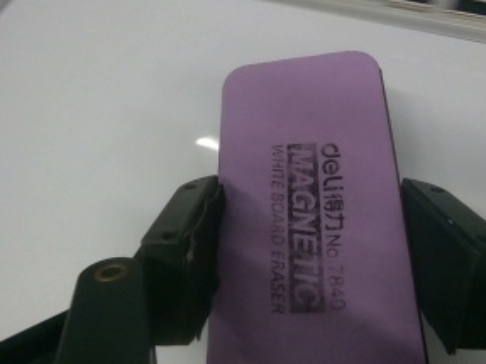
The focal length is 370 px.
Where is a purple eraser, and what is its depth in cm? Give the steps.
Position in the image: (315, 329)
Opposite edges: (224, 221), (402, 221)
Size in the image = 402 - 224 = 178 px
Real size ≈ 4.1 cm
Distance = focal length * real size / size in the image = 370 * 4.1 / 178 = 8.5 cm
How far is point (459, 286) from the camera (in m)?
0.07
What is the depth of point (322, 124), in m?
0.09
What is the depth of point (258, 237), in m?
0.09
